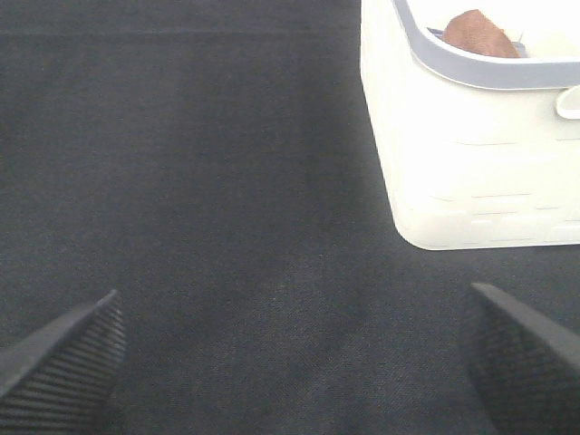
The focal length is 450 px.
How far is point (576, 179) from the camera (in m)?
0.336
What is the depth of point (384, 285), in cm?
40.1
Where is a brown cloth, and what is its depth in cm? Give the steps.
Location: (480, 34)
Opposite edges: (452, 21), (521, 55)
Apparent size = sqrt((521 - 452)**2 + (55 - 21)**2) = 77 px
Physical size ~ 8.0 cm
Depth = focal length * physical size / apparent size = 450 * 8.0 / 77 = 46.8 cm
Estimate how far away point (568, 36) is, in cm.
54.1
